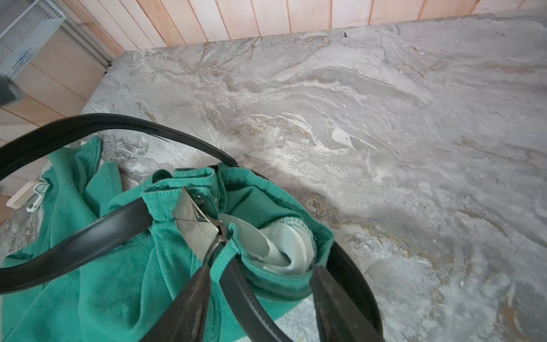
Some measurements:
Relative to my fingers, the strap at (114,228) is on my left.
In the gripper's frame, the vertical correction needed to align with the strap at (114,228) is 47 millimetres down.
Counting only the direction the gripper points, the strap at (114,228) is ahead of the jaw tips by 82 millimetres.
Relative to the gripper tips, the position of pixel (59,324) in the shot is lower.
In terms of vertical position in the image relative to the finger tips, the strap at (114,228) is further up.
